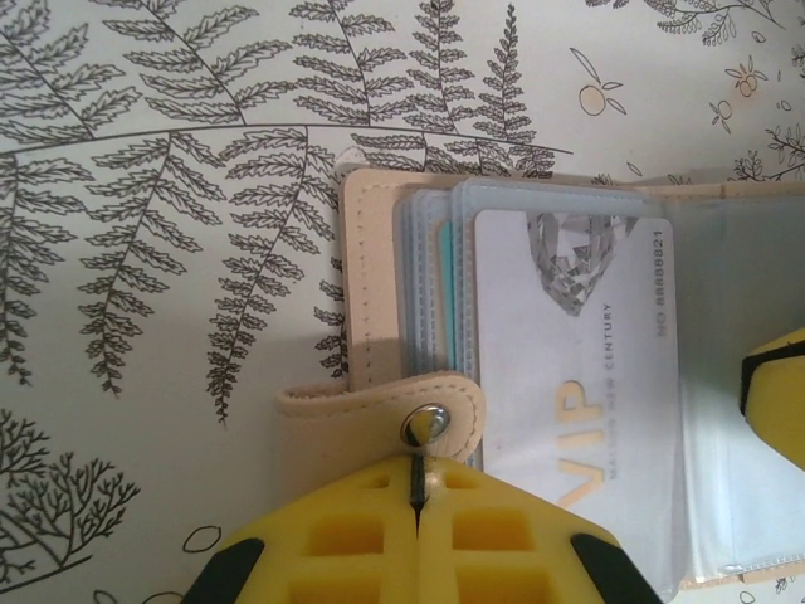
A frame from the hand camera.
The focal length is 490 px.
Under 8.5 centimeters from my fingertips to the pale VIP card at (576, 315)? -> Yes
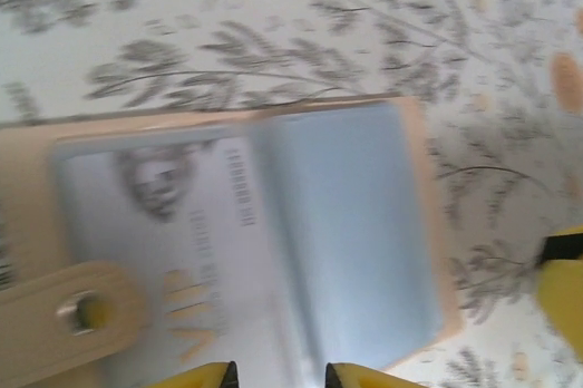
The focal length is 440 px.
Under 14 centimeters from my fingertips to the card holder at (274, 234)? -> Yes
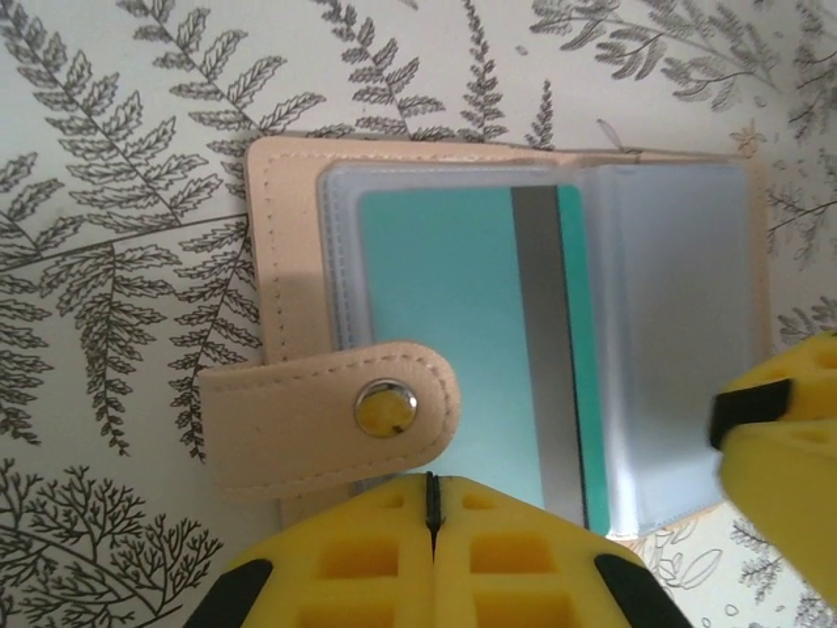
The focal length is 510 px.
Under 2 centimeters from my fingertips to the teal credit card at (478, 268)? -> No
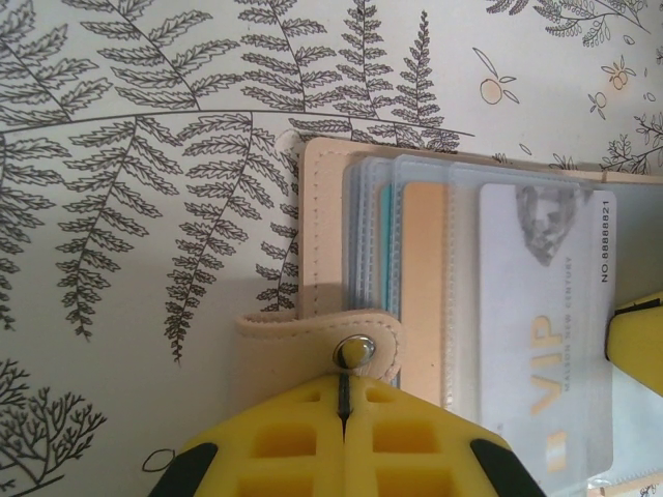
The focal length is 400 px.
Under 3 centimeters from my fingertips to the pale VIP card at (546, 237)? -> No
